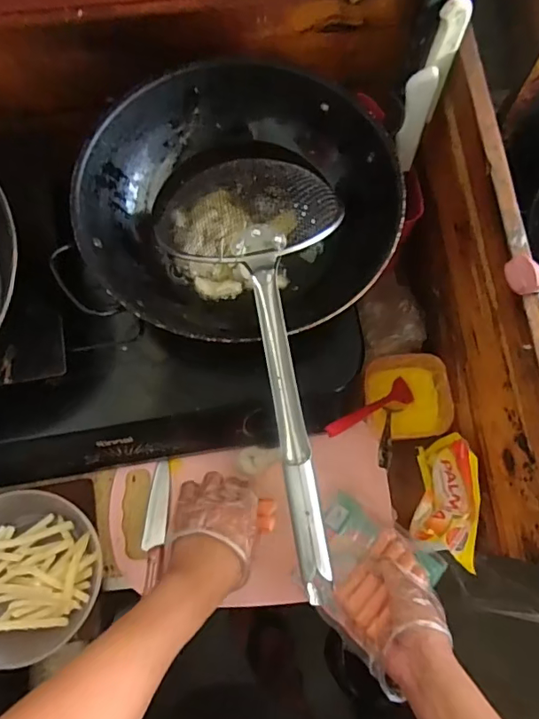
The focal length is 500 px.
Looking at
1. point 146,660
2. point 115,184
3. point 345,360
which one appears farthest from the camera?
point 345,360

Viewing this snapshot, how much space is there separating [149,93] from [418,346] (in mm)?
430

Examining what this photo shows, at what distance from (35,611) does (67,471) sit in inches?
6.07

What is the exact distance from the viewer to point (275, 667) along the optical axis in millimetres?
1139

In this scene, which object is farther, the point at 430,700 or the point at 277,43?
the point at 277,43

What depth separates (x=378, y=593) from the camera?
1.717ft

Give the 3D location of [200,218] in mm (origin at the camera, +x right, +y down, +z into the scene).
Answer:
(-75, -154, 546)

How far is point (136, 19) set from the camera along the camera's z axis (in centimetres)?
51.0

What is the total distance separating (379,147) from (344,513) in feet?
1.329

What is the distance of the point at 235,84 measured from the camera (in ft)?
1.788

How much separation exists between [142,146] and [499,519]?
532 millimetres

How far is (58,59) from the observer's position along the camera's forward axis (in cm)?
51.8

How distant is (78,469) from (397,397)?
39.2cm

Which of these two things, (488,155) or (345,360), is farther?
(345,360)

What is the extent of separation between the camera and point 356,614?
0.525m

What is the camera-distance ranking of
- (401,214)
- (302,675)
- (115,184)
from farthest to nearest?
(302,675) → (115,184) → (401,214)

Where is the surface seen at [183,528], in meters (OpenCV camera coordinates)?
(-0.089, 0.175, 0.516)

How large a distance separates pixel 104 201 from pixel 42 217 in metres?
0.146

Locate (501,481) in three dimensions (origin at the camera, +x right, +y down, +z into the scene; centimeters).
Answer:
(22.4, 11.8, 48.1)

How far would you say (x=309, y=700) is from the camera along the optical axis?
3.612 feet

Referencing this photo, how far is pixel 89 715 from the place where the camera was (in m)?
0.356

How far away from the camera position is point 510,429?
0.453 metres
